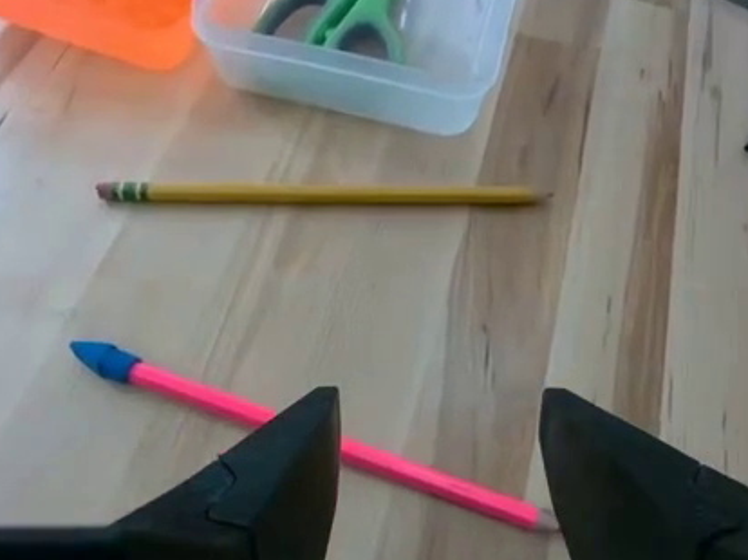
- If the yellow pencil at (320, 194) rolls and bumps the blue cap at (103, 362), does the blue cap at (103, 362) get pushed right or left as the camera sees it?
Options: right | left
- left
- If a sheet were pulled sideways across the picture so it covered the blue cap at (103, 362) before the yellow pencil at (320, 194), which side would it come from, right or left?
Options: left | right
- left
